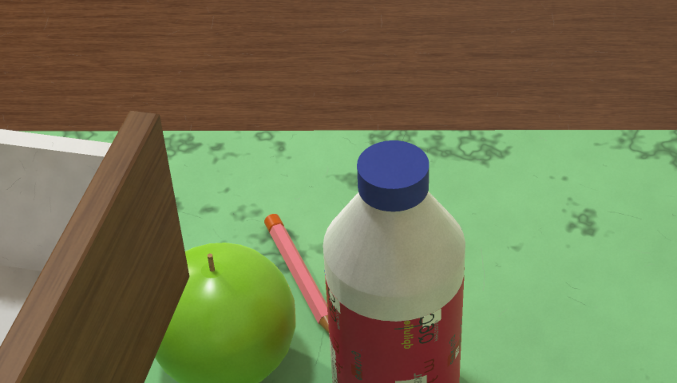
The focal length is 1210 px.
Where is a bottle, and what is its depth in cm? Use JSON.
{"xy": [394, 275], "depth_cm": 50.9}
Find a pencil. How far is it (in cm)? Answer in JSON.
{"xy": [298, 270], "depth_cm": 66.1}
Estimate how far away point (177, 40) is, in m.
2.40
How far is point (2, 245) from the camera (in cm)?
51.6
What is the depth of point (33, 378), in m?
0.37
